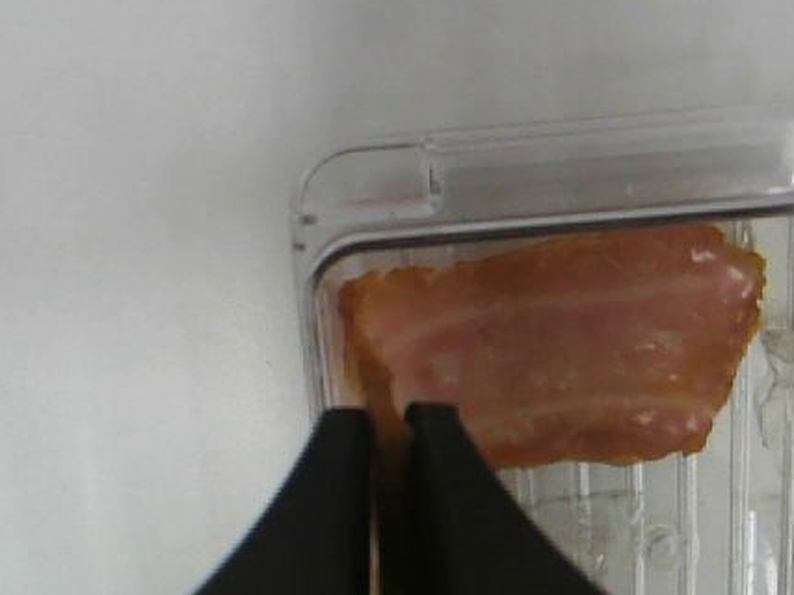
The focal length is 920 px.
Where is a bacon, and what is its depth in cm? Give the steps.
Location: (577, 346)
Edge pixels: (547, 241), (571, 459)
Size in the image = √((571 − 547)² + (459 − 241)²) = 219 px
True size ≈ 4.6 cm
Depth = focal length × true size / size in the image = 920 × 4.6 / 219 = 19.3 cm
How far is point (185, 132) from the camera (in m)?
0.17
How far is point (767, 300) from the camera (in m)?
0.18
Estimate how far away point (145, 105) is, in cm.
16.9
